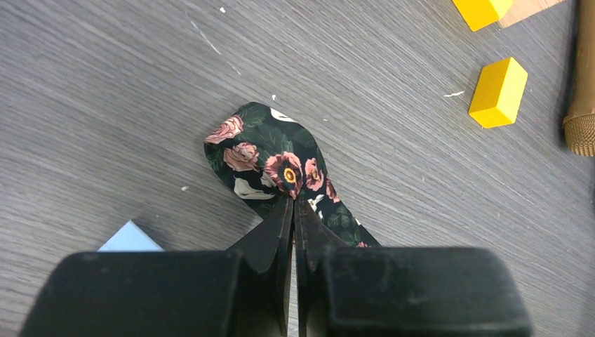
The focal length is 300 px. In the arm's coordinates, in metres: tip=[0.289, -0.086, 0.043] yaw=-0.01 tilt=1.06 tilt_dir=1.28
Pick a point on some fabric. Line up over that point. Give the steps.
Fabric: at (265, 159)
Going straight down, the gripper lands at: (269, 206)
Error right in the image: about -0.017 m
Error up in the image: about 0.021 m
Image right, in the arm's axes = (cos(yaw), sin(yaw)) = (cos(-0.01), sin(-0.01)) = (1.000, -0.010)
Image up, in the arm's axes = (-sin(yaw), cos(yaw)) = (0.010, 1.000)
Move = error right * image right + error up * image up = -0.017 * (1.000, -0.010) + 0.021 * (0.010, 1.000) = (-0.017, 0.021) m
Target = tip + move = (0.289, -0.086) + (-0.017, 0.021) = (0.272, -0.065) m
Distance to move = sqrt((-0.017)^2 + 0.021^2) = 0.027 m
Lined up to begin with (within 0.02 m)? 0.027 >= 0.02, so no
